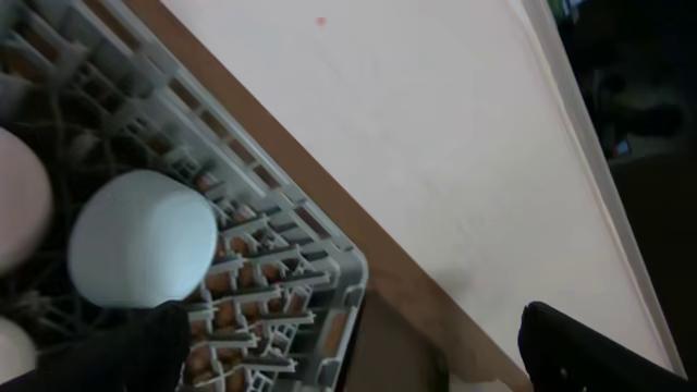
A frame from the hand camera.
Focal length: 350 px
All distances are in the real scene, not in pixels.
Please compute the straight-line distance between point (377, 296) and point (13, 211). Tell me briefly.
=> Just about 513mm.
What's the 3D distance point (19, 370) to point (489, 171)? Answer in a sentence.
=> I get 541mm.
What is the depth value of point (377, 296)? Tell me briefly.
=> 631mm or so.
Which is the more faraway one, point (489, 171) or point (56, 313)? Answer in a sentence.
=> My answer is point (489, 171).
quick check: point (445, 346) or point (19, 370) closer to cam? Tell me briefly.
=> Point (19, 370).
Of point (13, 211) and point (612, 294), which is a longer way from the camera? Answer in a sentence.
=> Point (612, 294) is more distant.
